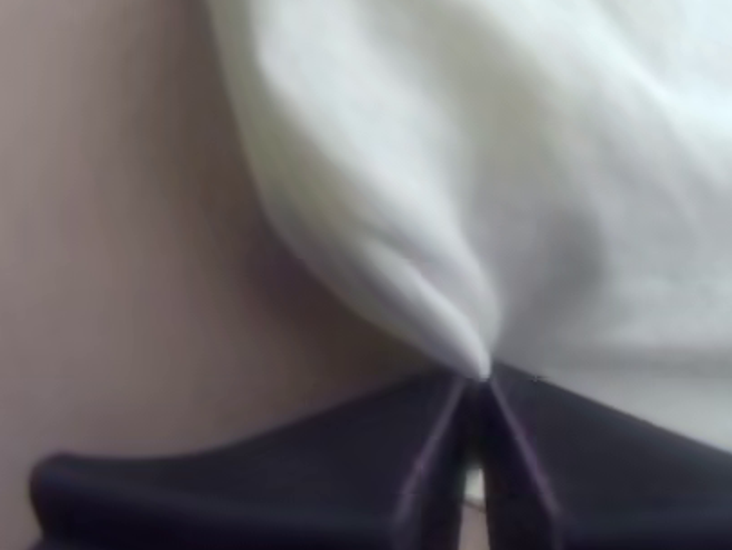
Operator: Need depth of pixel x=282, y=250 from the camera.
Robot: That's 0.115 m.
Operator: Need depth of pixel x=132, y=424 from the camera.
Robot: That's 0.112 m.
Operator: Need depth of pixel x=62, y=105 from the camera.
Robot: That's 0.109 m.
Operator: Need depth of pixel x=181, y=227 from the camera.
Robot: That's 0.112 m.
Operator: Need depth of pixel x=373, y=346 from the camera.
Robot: That's 0.116 m.
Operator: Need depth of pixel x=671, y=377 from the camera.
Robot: That's 0.119 m.
